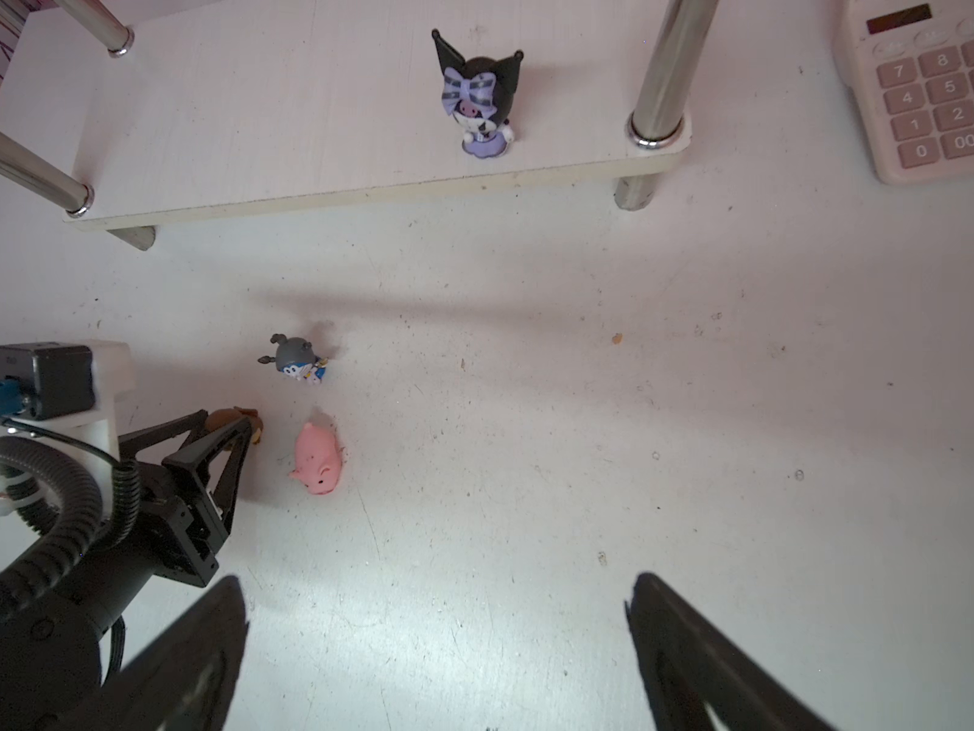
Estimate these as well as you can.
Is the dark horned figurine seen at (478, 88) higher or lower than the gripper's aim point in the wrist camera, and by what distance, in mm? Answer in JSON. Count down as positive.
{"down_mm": -114}
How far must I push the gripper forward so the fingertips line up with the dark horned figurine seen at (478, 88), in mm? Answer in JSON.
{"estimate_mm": 197}
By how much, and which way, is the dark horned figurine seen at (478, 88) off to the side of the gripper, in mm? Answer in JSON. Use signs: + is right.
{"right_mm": 22}
